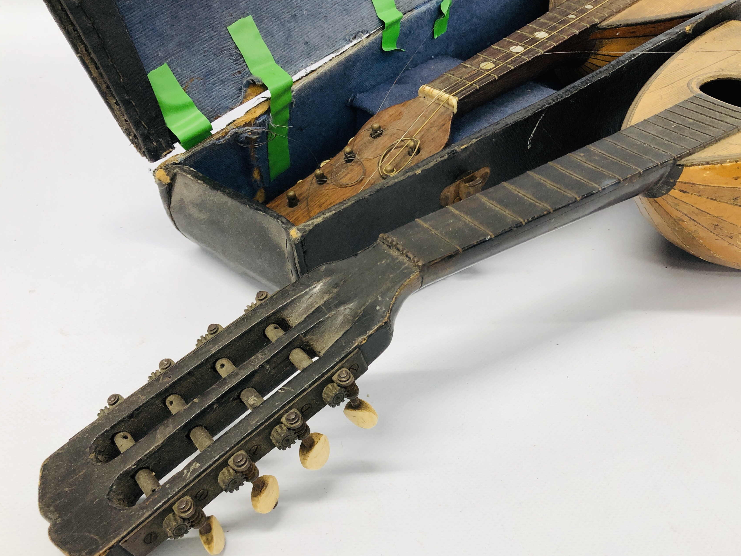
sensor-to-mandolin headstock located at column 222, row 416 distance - 0.385 m
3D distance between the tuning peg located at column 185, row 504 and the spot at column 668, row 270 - 0.289 m
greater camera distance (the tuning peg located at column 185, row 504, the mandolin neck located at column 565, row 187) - the mandolin neck
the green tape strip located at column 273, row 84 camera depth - 0.541 m
